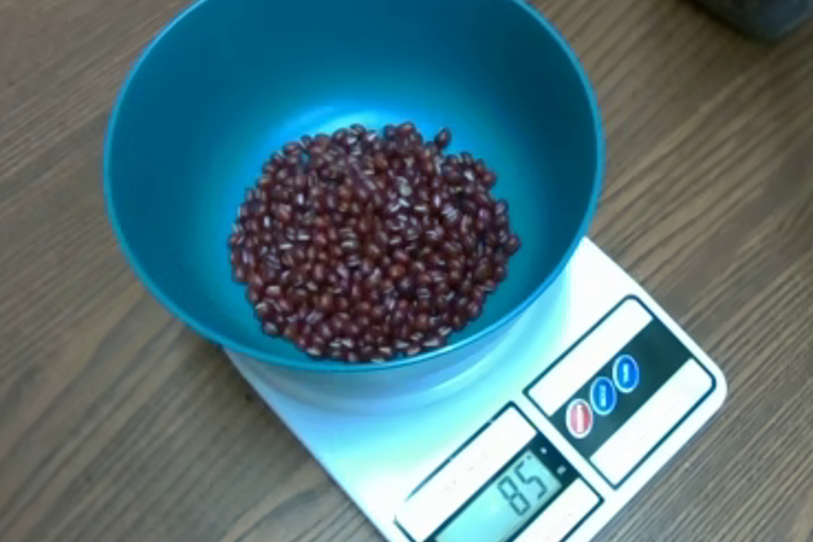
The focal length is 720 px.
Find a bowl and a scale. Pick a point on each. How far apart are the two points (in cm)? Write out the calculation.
Bowl: pixel (318, 49), depth ≈ 28.9 cm
Scale: pixel (494, 448), depth ≈ 28.9 cm
Difference across the image ≈ 17.6 cm
Depth difference = 28.9 - 28.9 = 0.0 cm
Straight-line distance = √(difference across the image² + depth difference²) = √(17.6² + 0.0²) = 17.6 cm
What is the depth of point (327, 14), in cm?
27.9
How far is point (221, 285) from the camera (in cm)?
27.3
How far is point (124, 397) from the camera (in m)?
0.31
